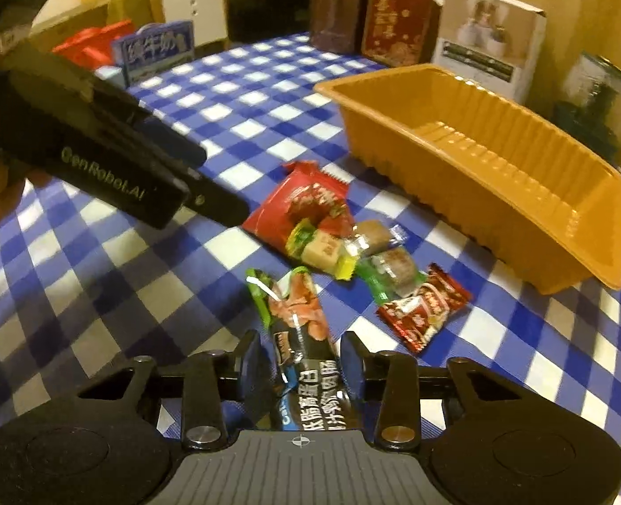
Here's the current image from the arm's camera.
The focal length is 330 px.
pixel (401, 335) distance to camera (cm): 17.4
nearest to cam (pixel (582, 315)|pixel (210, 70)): pixel (582, 315)
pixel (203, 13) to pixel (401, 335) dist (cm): 154.7
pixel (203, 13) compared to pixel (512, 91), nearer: pixel (512, 91)
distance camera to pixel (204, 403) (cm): 6.6
